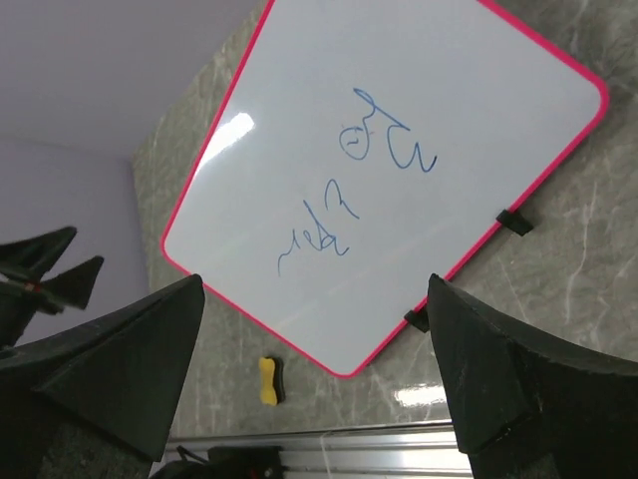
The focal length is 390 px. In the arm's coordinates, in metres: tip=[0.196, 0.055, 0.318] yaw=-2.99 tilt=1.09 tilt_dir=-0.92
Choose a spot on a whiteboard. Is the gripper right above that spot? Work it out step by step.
Whiteboard: pixel (380, 125)
Where the gripper would land: (541, 260)
Error right in the image ≈ -0.108 m
Error up in the image ≈ 0.128 m
Image right, in the arm's axes = (cos(yaw), sin(yaw)) = (cos(-2.99), sin(-2.99)) = (-0.989, -0.151)
Image up, in the arm's axes = (-sin(yaw), cos(yaw)) = (0.151, -0.989)
Move = error right * image right + error up * image up = -0.108 * (-0.989, -0.151) + 0.128 * (0.151, -0.989) = (0.126, -0.110) m
Target = tip + move = (0.196, 0.055) + (0.126, -0.110) = (0.322, -0.055) m
Length of the move = sqrt(0.126^2 + (-0.110)^2) = 0.167 m
Lined up (within 0.02 m)? 0.167 >= 0.02, so no
